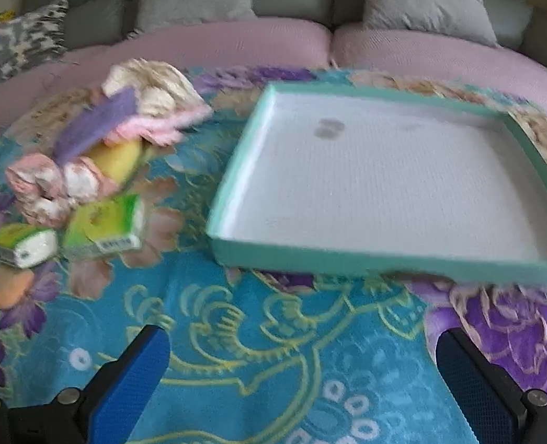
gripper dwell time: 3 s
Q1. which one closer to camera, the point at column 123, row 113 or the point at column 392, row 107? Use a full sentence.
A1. Between the point at column 392, row 107 and the point at column 123, row 113, the nearer to the camera turns out to be the point at column 123, row 113.

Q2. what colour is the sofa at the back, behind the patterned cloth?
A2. pink

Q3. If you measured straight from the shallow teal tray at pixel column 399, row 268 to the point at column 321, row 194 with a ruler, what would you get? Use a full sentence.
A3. The real-world distance between the shallow teal tray at pixel column 399, row 268 and the point at column 321, row 194 is approximately 0.093 meters.

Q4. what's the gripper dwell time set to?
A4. 3 s

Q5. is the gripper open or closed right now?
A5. open

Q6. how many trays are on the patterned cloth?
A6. There is one tray.

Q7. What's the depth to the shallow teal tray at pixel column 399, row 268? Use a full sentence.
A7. In this image, the depth of the shallow teal tray at pixel column 399, row 268 is roughly 0.186 meters.

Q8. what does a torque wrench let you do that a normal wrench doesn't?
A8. It lets you tighten a fastener to a specific torque.

